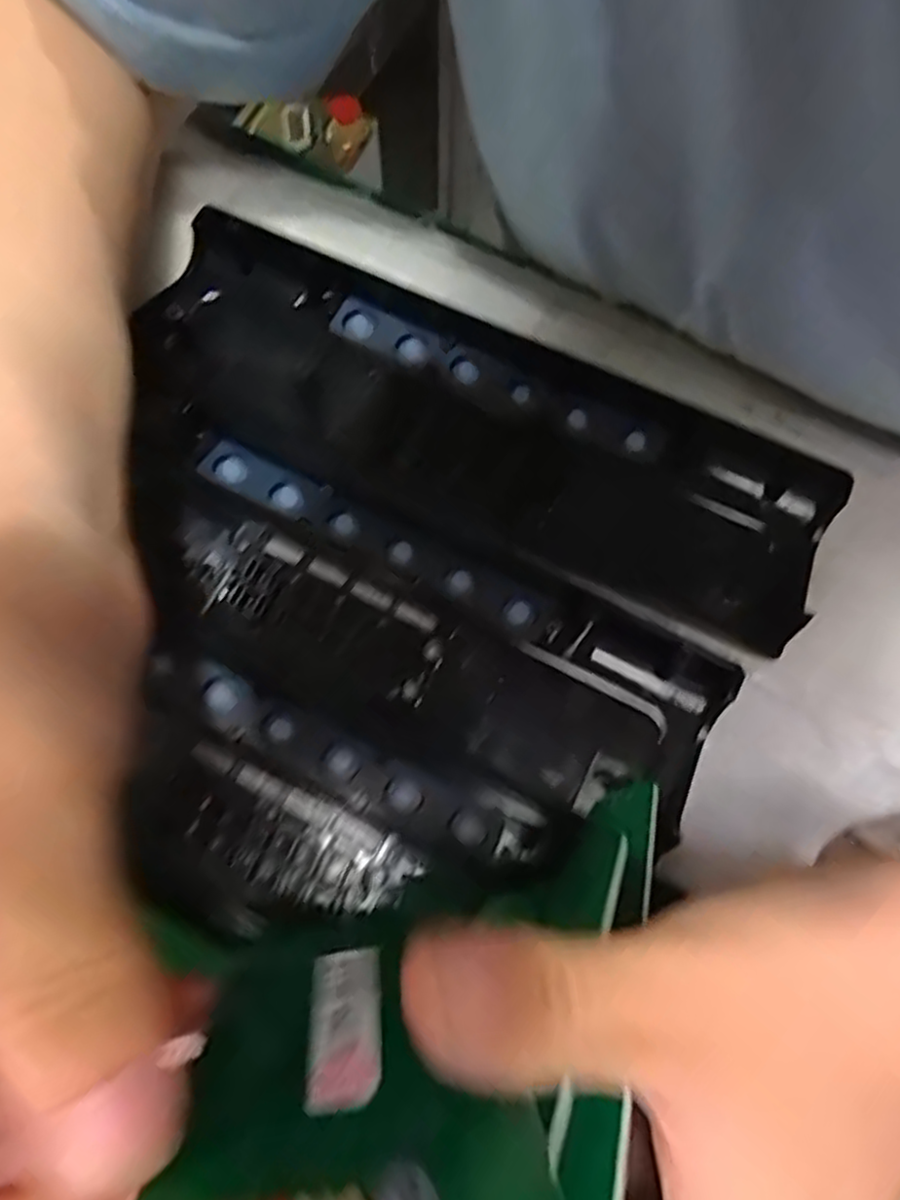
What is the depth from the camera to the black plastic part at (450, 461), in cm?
25.5
